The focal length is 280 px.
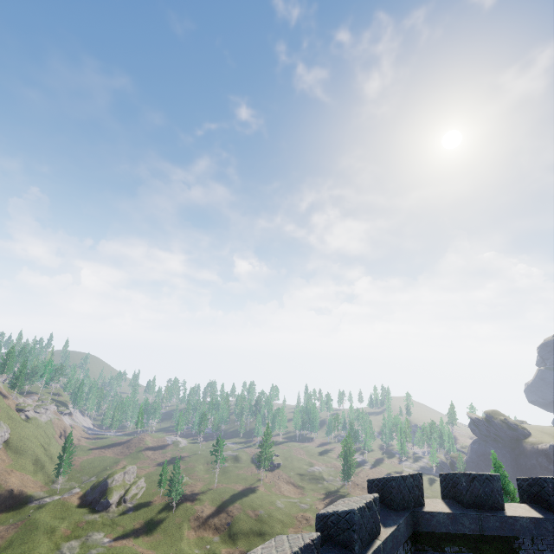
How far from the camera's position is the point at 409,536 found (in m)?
8.50

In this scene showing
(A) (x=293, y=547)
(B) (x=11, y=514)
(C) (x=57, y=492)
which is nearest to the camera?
(A) (x=293, y=547)

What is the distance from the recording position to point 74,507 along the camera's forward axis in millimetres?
58969

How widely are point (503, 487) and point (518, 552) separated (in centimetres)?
1818

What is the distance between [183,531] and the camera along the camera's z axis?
5644cm

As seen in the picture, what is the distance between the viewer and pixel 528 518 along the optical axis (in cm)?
890

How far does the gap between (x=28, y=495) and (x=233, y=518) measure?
46.1 meters

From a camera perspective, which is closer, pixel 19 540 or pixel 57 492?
pixel 19 540

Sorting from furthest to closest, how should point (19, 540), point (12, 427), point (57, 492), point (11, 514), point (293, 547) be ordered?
point (12, 427)
point (57, 492)
point (11, 514)
point (19, 540)
point (293, 547)

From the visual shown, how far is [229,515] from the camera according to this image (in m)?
62.2

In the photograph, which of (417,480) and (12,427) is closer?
(417,480)

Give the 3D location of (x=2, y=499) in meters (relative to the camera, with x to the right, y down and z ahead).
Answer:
(-57.70, 46.80, 58.16)

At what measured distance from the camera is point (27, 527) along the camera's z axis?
51281 mm

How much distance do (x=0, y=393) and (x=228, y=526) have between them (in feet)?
242

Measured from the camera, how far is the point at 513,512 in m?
9.12

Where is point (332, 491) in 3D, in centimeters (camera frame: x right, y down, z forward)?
(1558, 5980, 7731)

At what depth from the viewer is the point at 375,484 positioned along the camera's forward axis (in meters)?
9.55

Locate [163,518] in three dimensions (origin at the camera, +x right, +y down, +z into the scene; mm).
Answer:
(-24027, 51069, 58469)

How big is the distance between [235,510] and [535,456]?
80.5m

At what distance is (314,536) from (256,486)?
8701 centimetres

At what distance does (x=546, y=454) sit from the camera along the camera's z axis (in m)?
73.4

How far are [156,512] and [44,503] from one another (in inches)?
924

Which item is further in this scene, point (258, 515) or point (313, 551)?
point (258, 515)
